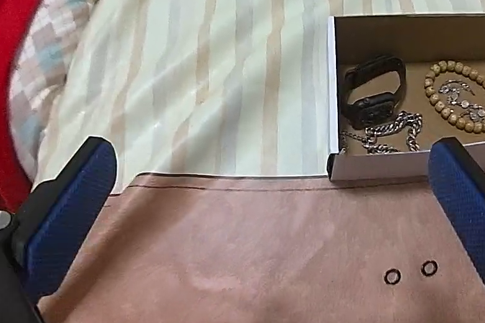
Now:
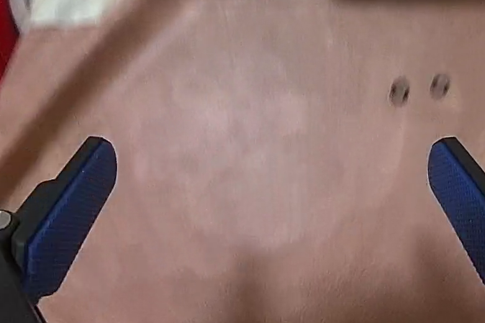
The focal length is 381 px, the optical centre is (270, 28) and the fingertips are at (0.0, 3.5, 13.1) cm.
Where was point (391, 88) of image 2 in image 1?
[385, 274]
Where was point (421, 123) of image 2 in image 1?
[411, 299]
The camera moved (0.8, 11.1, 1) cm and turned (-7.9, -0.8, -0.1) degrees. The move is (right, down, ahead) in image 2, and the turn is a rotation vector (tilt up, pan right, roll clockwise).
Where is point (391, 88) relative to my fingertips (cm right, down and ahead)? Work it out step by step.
Match in image 1: (385, 274)
Lens distortion: too large to triangulate
Estimated depth ≈ 24.8 cm
Right of the camera ≈ 8.2 cm
Down from the camera ≈ 4.1 cm
From the fingertips = (right, down, depth) − fingertips = (8.2, 4.1, 24.8) − (0.0, 3.5, 13.1) = (8.2, 0.6, 11.7) cm
Between the fingers? no
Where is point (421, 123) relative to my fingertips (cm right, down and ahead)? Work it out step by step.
Match in image 1: (411, 299)
Lens distortion: too large to triangulate
Estimated depth ≈ 23.3 cm
Right of the camera ≈ 10.0 cm
Down from the camera ≈ 6.3 cm
From the fingertips = (right, down, depth) − fingertips = (10.0, 6.3, 23.3) − (0.0, 3.5, 13.1) = (10.0, 2.8, 10.2) cm
Between the fingers? no
